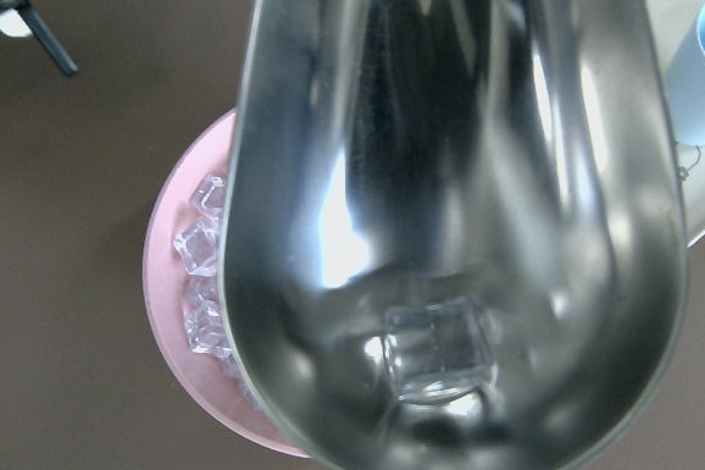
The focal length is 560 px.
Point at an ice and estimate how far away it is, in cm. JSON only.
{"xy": [196, 244], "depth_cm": 30.4}
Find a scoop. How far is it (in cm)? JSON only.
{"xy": [454, 277], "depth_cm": 14.0}
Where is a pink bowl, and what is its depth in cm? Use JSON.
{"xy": [215, 391], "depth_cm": 28.0}
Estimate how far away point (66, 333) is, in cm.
36.5
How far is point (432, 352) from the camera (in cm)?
13.5
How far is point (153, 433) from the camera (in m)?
0.351
